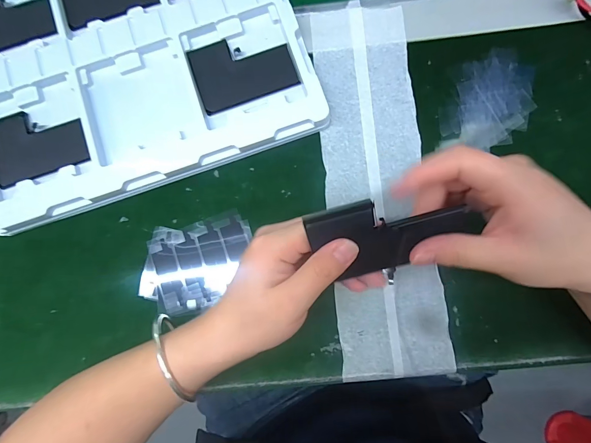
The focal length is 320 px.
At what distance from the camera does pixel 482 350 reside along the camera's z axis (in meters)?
0.264

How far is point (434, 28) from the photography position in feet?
0.983

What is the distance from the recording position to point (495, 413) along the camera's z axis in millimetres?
991

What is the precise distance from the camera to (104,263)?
11.36 inches

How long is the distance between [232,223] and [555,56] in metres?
0.332

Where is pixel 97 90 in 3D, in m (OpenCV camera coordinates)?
(-0.186, -0.123, 0.298)

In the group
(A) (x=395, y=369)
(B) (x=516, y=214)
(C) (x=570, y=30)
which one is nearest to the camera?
(B) (x=516, y=214)

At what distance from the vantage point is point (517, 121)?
28.6 centimetres

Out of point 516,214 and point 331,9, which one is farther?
point 331,9

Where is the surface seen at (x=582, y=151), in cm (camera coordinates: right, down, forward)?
(25.1, -6.1, 27.7)

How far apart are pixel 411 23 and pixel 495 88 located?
10.0cm

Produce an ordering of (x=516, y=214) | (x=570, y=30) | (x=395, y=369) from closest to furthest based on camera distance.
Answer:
(x=516, y=214), (x=395, y=369), (x=570, y=30)

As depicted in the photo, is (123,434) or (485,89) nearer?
(123,434)

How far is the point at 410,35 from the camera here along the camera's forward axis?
30.1 cm

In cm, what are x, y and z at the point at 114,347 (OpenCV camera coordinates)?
(-15.8, 11.0, 27.6)

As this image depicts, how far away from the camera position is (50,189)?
0.928ft

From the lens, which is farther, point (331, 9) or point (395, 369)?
point (331, 9)

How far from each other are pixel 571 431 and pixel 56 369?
3.881ft

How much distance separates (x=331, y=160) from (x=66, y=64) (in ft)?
0.854

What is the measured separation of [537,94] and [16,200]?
0.480 meters

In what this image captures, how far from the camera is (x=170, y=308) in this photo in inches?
10.86

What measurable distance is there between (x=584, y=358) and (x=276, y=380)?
24.7 centimetres

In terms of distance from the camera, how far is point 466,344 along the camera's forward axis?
0.265m
